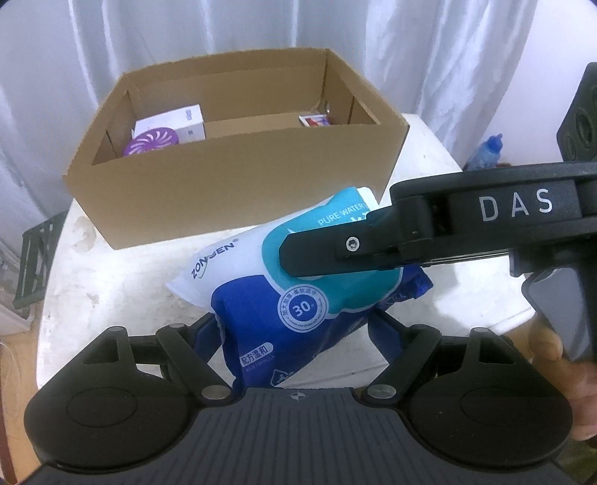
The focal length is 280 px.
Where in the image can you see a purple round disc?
[155, 144]

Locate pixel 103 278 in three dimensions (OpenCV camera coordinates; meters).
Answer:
(-0.222, 0.030, 0.257)

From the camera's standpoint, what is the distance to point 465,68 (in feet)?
1.473

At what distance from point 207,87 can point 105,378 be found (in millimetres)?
405

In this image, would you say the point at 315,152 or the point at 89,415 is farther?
the point at 315,152

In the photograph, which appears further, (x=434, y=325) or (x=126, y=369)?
(x=434, y=325)

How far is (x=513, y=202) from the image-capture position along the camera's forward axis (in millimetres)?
65

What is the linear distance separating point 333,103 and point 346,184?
6.88 inches

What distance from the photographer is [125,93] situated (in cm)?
28.8

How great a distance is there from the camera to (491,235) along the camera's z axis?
0.228ft

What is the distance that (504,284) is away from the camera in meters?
0.273

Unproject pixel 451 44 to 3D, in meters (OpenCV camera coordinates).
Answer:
(0.315, -0.434, 0.399)

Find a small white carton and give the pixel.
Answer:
[186,121]

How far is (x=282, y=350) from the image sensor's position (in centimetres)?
12.7

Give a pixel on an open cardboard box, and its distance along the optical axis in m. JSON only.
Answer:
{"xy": [239, 179], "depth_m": 0.252}

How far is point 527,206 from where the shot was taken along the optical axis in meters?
0.062

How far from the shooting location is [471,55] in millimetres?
417

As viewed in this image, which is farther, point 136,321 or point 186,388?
point 136,321

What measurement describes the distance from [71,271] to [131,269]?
95mm

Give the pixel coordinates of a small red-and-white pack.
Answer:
(315, 119)

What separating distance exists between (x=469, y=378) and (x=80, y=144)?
12.65 inches
